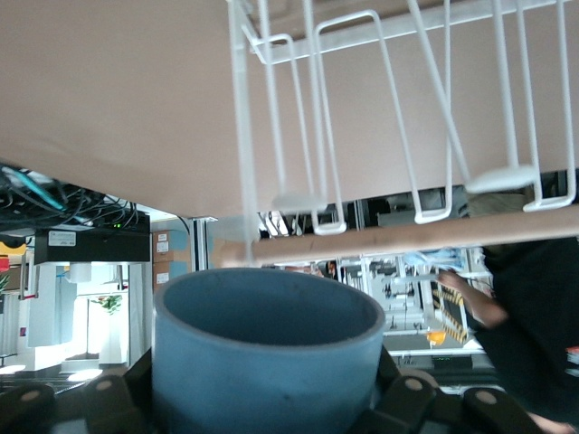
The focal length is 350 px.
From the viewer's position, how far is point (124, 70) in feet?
0.999

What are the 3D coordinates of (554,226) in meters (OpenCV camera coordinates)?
(0.119, 0.003, 0.158)

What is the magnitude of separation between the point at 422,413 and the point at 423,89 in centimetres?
35.6

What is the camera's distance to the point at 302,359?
0.271 ft

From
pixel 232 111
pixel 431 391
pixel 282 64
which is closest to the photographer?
pixel 431 391

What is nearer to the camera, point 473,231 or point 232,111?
point 473,231

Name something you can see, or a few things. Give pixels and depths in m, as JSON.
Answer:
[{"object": "cup", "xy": [268, 353], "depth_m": 0.081}, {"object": "wooden rod", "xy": [407, 240], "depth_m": 0.174}, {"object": "looped prongs", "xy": [394, 94], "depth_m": 0.368}]

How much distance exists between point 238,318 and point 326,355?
66 millimetres

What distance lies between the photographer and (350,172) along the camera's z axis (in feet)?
2.121

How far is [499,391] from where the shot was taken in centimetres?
10.2

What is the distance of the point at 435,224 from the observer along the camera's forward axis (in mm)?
171

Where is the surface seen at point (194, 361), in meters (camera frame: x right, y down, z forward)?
(-0.024, 0.034, 0.085)

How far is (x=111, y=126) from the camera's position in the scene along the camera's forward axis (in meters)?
0.403

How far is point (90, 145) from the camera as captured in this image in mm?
447

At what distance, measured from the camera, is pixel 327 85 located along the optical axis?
354 millimetres

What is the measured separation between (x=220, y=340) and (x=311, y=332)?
0.068 m

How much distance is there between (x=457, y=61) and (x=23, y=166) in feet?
1.885

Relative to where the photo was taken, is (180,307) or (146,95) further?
(146,95)
